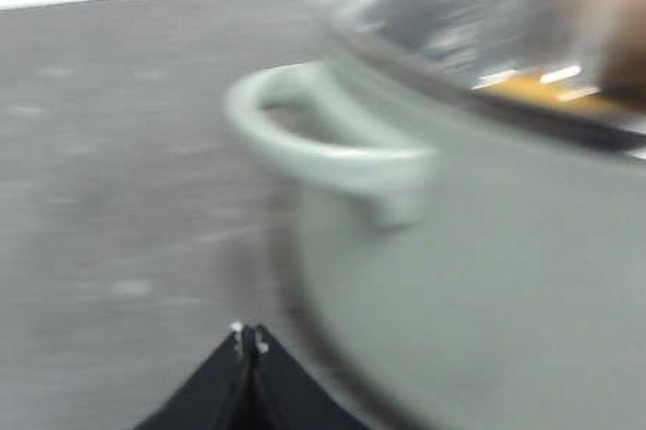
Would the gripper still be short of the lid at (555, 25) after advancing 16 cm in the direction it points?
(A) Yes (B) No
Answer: (A)
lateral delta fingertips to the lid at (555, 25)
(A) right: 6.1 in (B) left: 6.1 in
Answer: (A)
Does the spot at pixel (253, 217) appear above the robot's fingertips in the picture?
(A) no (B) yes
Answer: (B)
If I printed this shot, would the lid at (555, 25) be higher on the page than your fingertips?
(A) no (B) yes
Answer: (B)
